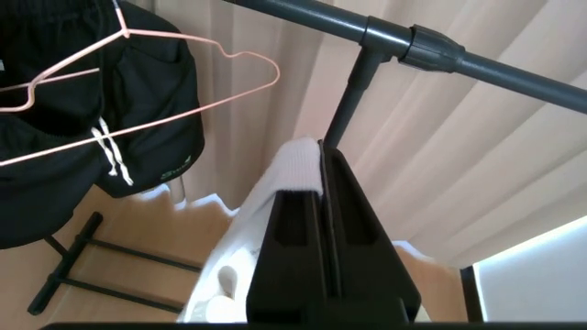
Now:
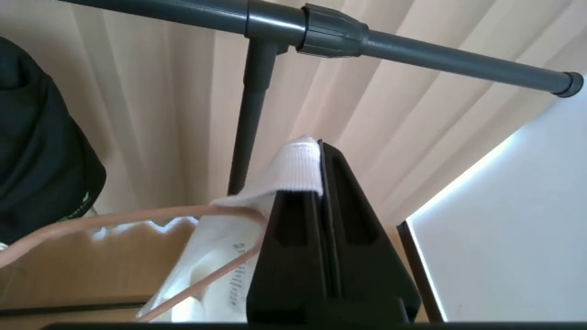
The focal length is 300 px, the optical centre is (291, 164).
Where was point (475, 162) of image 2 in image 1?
[569, 221]
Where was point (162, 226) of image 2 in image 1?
[231, 210]
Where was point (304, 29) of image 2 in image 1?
[409, 44]
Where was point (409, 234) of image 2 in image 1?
[473, 279]
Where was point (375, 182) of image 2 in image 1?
[444, 216]
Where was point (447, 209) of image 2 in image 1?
[522, 265]
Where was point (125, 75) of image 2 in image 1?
[238, 69]
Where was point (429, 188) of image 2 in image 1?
[506, 237]
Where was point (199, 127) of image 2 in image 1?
[286, 125]
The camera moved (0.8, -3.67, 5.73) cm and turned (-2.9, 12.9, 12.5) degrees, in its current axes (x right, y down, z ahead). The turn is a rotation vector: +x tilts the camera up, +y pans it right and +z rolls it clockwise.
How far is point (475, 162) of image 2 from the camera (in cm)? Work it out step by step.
In image 1: (569, 221)
Lens distortion: small
Without the rotation = (569, 221) rotated by (2.9, -12.9, -12.5) degrees = (466, 153)
Disparity in x = 466 − 475 = -9 px, too small to triangulate
Depth ≈ 109.5 cm
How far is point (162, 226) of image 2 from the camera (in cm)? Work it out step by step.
In image 1: (231, 210)
Lens distortion: small
Without the rotation = (231, 210) rotated by (2.9, -12.9, -12.5) degrees = (168, 218)
Disparity in y = 218 − 226 = -8 px, too small to triangulate
Depth ≈ 125.1 cm
